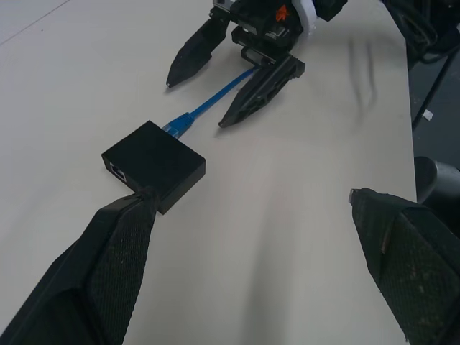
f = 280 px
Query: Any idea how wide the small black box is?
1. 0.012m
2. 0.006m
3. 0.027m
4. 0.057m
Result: 4.
